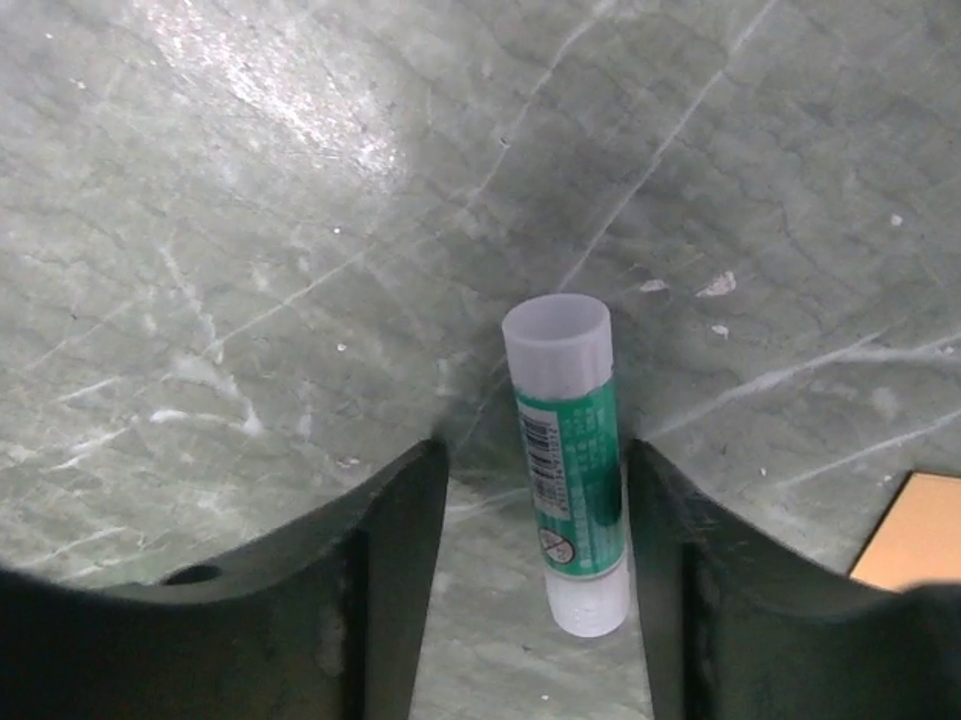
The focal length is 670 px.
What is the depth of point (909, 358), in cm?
13.8
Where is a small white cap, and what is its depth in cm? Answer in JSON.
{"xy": [588, 599], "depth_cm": 15.0}
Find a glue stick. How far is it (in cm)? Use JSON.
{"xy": [556, 326], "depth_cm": 11.9}
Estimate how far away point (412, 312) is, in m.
0.132
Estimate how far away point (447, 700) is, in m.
0.209
